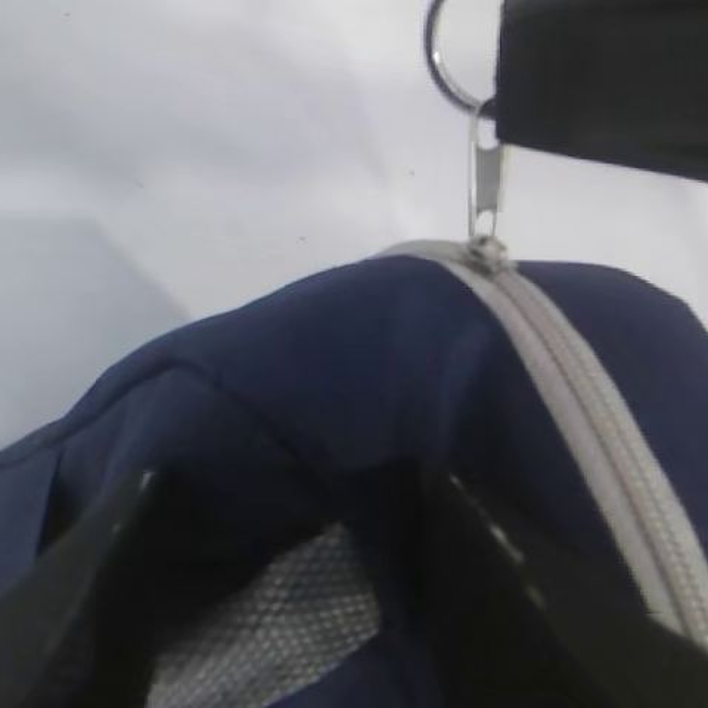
- Work out how far left or right the zipper is from the claw. Measure in inches. No need to be exact.
- I'd say 2in to the right.
